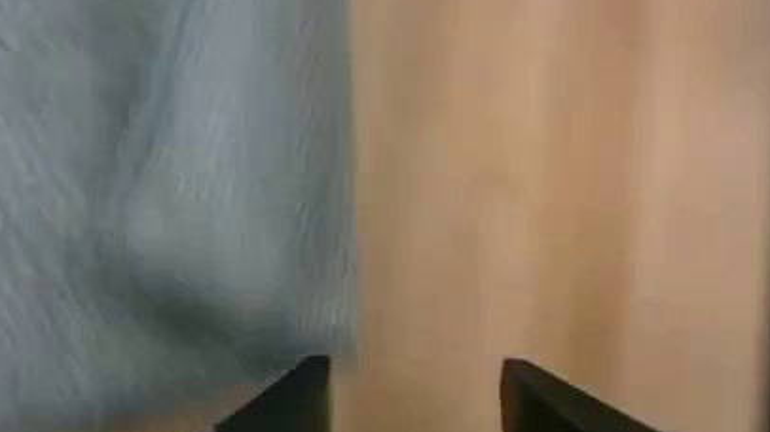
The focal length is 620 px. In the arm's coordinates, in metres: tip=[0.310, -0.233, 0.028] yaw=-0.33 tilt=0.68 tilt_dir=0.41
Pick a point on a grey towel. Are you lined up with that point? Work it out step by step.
Grey towel: at (50, 251)
Spot straight below the gripper: (373, 378)
Error right in the picture ≈ -0.059 m
Error up in the picture ≈ 0.022 m
Picture right, in the arm's axes = (cos(yaw), sin(yaw)) = (cos(-0.33), sin(-0.33)) = (0.946, -0.324)
Picture up, in the arm's axes = (-sin(yaw), cos(yaw)) = (0.324, 0.946)
Move = error right * picture right + error up * picture up = -0.059 * (0.946, -0.324) + 0.022 * (0.324, 0.946) = (-0.049, 0.040) m
New position = tip + move = (0.310, -0.233) + (-0.049, 0.040) = (0.261, -0.193) m
Length of the move = sqrt((-0.049)^2 + 0.040^2) = 0.063 m
Lined up (within 0.02 m)? 0.063 >= 0.02, so no
